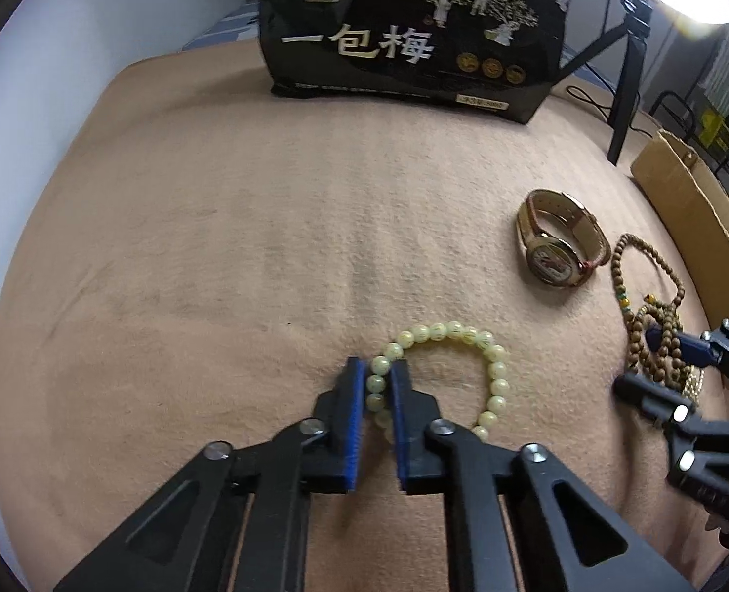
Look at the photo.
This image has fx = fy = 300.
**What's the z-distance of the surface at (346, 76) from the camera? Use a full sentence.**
Measured from the camera, the surface at (346, 76) is 19.1 cm away.

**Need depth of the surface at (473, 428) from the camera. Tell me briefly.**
The depth at the surface at (473, 428) is 11.0 cm.

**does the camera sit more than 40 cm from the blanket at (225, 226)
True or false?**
False

